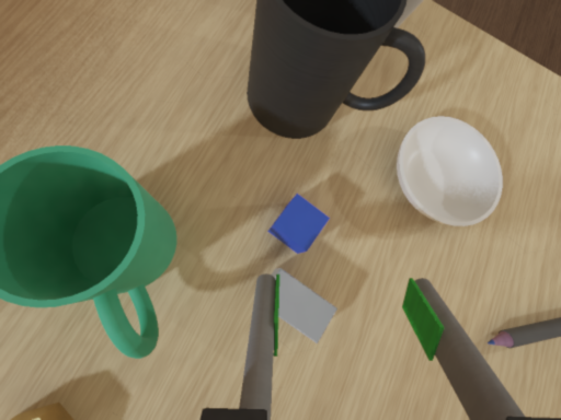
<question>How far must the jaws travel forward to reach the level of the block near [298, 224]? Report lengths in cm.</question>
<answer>4.6 cm</answer>
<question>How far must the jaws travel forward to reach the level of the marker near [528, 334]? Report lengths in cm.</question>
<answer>4.0 cm</answer>
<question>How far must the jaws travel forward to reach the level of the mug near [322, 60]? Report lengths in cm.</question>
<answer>4.1 cm</answer>
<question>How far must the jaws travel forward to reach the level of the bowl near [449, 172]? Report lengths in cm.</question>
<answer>12.1 cm</answer>
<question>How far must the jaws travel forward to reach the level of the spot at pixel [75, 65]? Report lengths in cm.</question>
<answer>11.8 cm</answer>
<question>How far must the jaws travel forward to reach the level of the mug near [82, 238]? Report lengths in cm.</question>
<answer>3.8 cm</answer>
